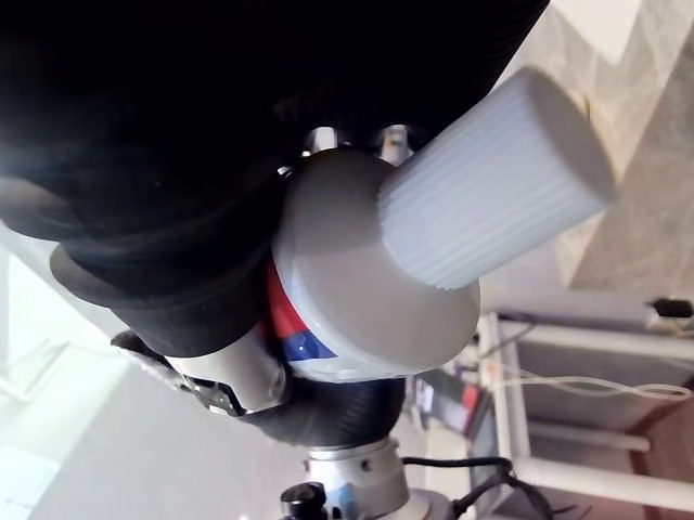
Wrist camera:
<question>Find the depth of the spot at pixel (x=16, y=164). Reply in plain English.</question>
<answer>Measured from the camera, the spot at pixel (x=16, y=164) is 4.7 centimeters away.</answer>
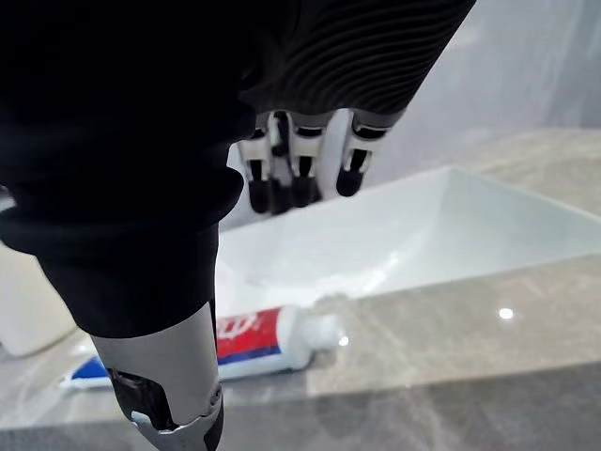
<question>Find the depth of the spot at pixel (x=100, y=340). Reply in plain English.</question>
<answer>Measured from the camera, the spot at pixel (x=100, y=340) is 6.2 centimeters away.</answer>
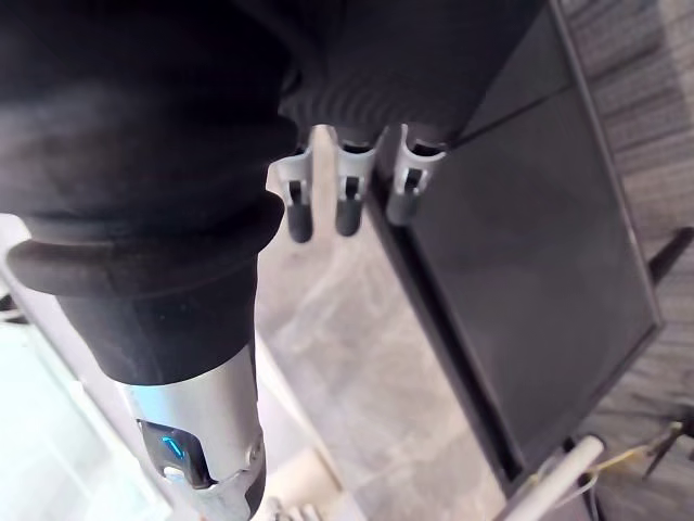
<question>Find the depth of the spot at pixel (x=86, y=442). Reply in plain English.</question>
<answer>Measured from the camera, the spot at pixel (x=86, y=442) is 61.5 centimeters away.</answer>
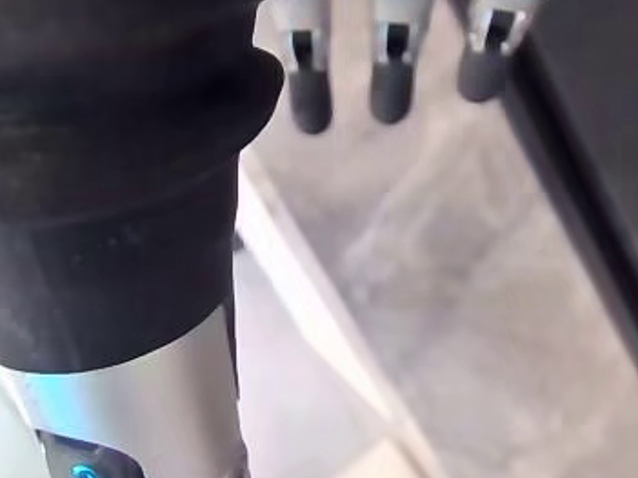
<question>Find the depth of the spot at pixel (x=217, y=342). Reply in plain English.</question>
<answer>Measured from the camera, the spot at pixel (x=217, y=342) is 8.3 centimeters away.</answer>
